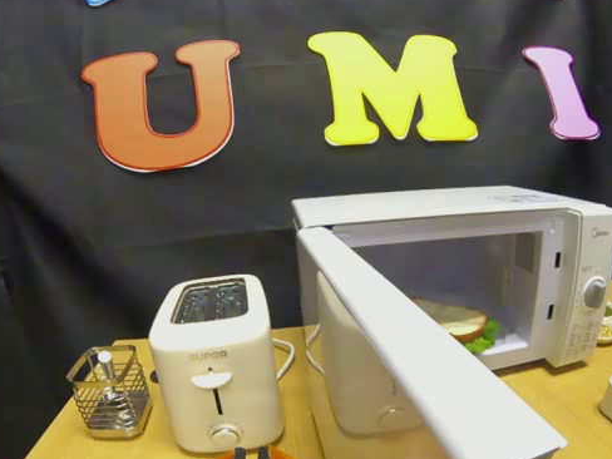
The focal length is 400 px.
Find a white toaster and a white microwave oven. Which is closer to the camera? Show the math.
White toaster: pixel (218, 364), depth ~ 34.9 cm
White microwave oven: pixel (564, 257), depth ~ 39.0 cm
Compare the depths: 34.9 < 39.0
Closer to the camera: white toaster
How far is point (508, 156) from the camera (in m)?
0.734
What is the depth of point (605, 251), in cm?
35.5
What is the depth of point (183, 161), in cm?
69.9
